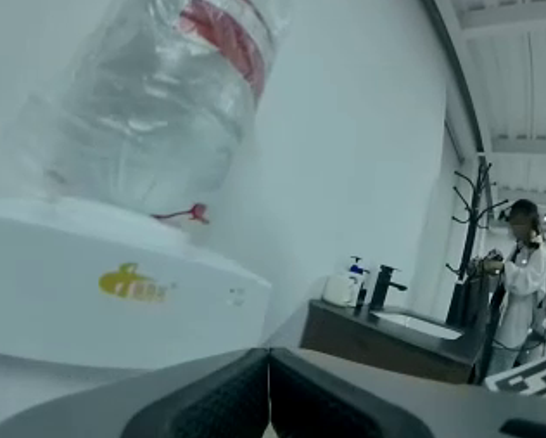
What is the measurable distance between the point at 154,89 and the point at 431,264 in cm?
246.8

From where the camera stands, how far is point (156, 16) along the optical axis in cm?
22.4

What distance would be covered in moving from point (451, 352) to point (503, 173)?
15.152 ft

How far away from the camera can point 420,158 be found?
139.1 centimetres

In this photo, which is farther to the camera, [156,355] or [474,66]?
[474,66]

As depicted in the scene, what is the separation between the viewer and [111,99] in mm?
212

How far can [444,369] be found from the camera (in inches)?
18.88

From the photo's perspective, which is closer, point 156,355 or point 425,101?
point 156,355

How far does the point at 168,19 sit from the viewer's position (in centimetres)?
22.6

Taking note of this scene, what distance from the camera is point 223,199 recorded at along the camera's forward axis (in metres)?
0.574

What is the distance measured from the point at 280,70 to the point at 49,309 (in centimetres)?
70.1

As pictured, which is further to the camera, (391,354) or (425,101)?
(425,101)

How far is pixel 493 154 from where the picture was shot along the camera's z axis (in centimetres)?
292.0

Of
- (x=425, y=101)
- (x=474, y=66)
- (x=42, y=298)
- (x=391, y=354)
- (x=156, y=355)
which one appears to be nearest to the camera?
(x=42, y=298)

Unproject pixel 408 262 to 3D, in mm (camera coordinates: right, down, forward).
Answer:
(795, 249, 1420)

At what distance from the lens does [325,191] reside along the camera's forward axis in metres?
0.812

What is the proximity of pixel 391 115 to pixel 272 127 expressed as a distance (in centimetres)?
74.0

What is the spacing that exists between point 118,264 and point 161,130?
135 mm

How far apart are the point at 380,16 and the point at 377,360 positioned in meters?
1.383

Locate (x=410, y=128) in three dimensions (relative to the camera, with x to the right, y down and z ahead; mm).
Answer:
(722, -477, 1255)

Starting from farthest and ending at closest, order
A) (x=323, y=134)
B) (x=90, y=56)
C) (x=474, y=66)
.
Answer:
(x=474, y=66), (x=323, y=134), (x=90, y=56)

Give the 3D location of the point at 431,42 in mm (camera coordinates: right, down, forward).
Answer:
(1127, -1265, 1511)

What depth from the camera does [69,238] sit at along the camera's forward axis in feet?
0.516
